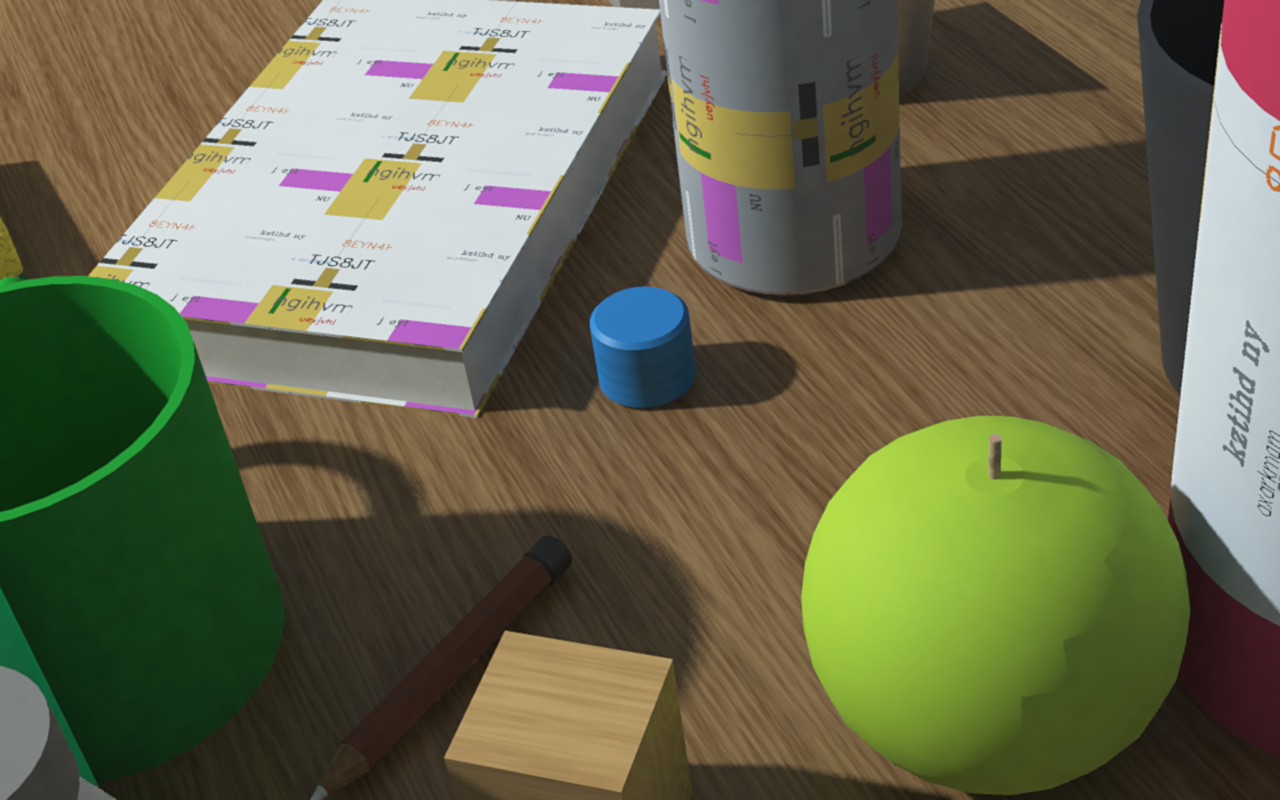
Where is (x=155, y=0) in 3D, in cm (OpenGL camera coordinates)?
(-19.6, 16.1, -73.5)

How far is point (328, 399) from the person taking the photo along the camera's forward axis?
1.739ft

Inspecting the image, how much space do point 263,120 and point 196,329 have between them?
103 millimetres

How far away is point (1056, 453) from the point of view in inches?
14.73

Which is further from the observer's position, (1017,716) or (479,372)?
(479,372)

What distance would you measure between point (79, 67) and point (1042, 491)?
47.0 cm

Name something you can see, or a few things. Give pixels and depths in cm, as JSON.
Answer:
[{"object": "cylinder", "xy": [643, 347], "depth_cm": 49.6}, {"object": "block", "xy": [571, 726], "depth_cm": 37.0}]

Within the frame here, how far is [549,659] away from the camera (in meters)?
0.384

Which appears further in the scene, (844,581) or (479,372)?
(479,372)

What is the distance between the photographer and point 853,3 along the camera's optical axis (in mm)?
481

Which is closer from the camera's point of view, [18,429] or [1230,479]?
[1230,479]

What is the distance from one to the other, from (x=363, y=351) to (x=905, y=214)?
17.5 centimetres

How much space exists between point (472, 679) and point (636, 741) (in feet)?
0.286

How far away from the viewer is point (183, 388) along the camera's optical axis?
403 millimetres

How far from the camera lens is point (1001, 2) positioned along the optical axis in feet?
6.570

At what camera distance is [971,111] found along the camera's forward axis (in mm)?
607

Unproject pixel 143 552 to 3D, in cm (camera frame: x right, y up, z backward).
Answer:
(-10.9, -3.3, -39.9)

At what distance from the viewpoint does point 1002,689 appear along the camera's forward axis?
0.355 m
